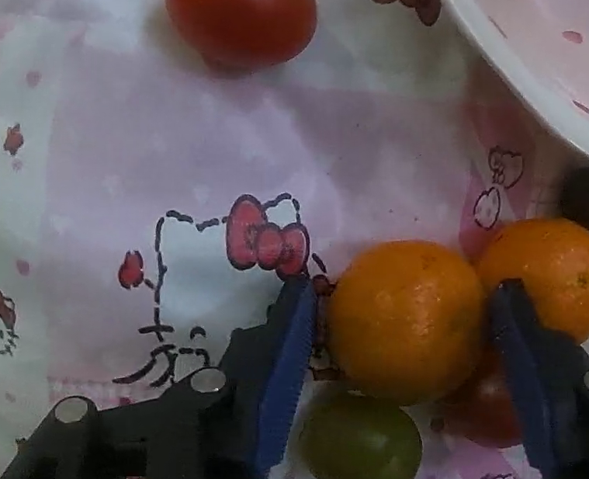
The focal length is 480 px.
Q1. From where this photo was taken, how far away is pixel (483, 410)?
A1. 0.120 metres

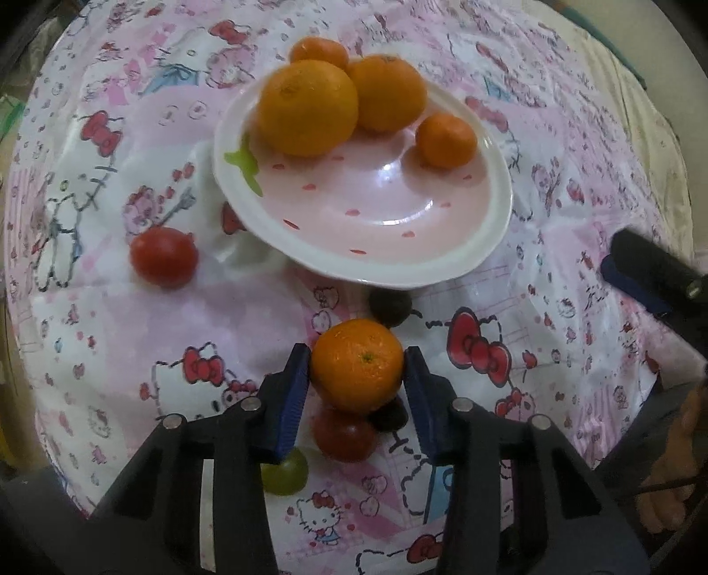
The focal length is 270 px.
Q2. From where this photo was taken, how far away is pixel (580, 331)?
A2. 0.166 metres

